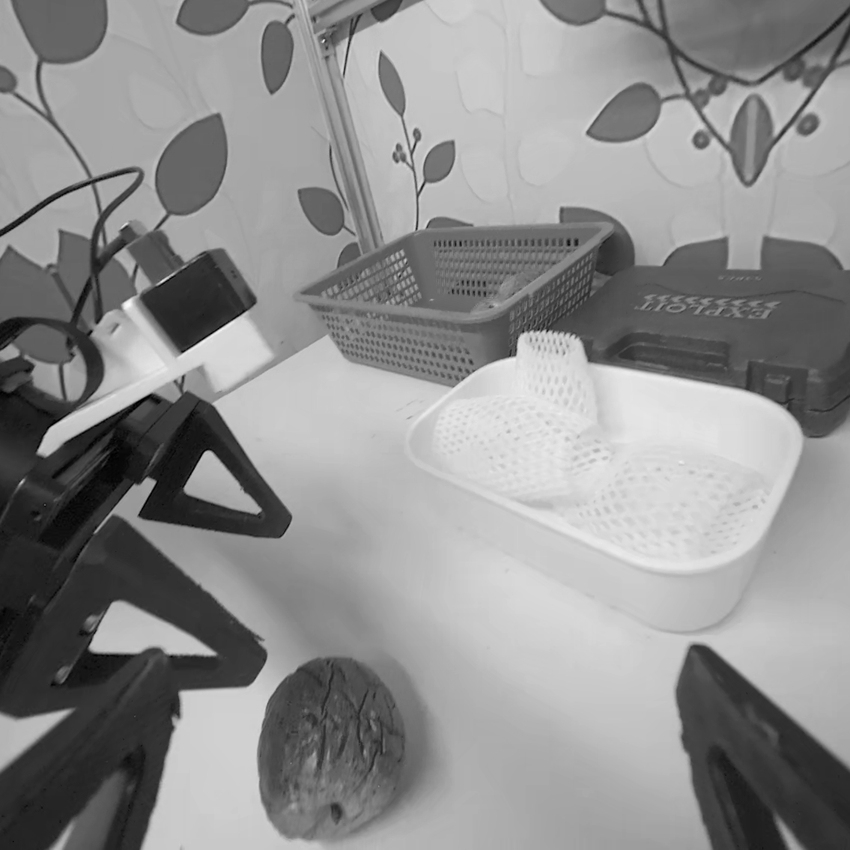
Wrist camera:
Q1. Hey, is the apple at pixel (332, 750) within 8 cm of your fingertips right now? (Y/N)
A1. N.

